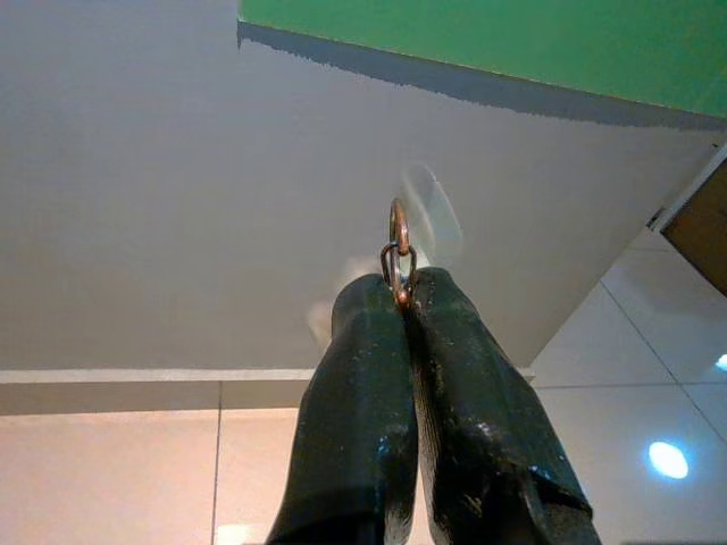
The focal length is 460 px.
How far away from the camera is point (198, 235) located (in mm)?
583

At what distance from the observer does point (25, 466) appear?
2.387 ft

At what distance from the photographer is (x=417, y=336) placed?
0.256 feet

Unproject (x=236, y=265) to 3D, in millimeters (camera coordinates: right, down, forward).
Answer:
(-171, -1, 628)

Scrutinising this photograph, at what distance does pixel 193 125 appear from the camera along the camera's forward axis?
1.585 feet

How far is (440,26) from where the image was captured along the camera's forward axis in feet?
1.47

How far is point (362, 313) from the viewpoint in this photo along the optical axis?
75 mm

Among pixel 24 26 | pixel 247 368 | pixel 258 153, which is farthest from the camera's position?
pixel 247 368

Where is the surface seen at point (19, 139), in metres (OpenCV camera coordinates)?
(-0.345, -0.127, 0.467)

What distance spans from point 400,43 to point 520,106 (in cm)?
16.3

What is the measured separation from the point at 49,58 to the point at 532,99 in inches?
19.03

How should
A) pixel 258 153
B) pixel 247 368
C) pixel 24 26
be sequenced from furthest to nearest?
pixel 247 368 > pixel 258 153 > pixel 24 26

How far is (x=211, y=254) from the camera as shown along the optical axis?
0.61 m

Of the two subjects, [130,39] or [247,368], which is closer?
[130,39]

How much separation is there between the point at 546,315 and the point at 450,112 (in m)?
0.48

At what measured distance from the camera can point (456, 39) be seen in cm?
45.9

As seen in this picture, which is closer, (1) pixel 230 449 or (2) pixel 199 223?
(2) pixel 199 223

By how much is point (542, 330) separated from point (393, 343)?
2.876ft

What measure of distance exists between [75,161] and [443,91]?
0.40 meters

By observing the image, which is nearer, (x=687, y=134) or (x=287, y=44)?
(x=287, y=44)

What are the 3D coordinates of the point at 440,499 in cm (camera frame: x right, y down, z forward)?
(1.0, 3.2, 6.3)

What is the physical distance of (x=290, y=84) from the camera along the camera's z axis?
1.531ft

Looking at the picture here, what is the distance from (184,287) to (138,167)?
194 mm
